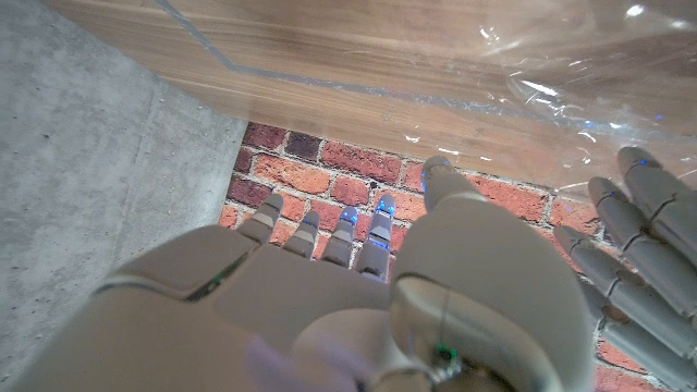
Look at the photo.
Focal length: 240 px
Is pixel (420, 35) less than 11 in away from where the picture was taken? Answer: yes
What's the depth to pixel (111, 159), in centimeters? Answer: 42.1 cm
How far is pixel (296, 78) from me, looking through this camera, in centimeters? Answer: 32.0 cm
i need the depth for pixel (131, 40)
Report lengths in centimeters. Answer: 34.2 cm
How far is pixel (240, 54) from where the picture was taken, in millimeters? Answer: 296 mm
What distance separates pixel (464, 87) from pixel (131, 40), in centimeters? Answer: 44.8 cm
